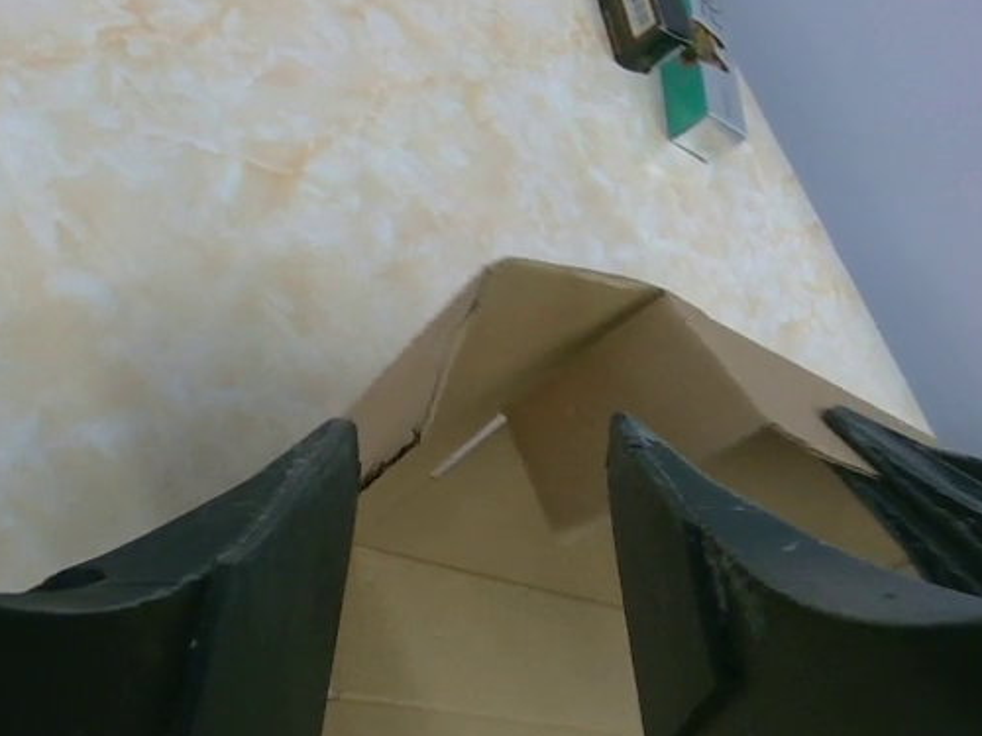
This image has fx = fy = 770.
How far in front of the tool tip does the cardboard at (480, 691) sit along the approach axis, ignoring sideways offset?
1.4 centimeters.
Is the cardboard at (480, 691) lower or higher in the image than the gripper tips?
Lower.
